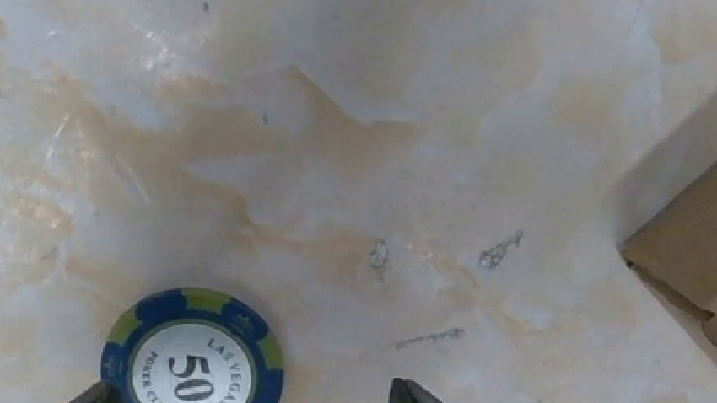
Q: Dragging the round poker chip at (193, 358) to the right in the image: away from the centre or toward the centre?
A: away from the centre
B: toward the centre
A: B
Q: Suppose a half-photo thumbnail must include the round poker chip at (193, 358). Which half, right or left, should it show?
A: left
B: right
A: A
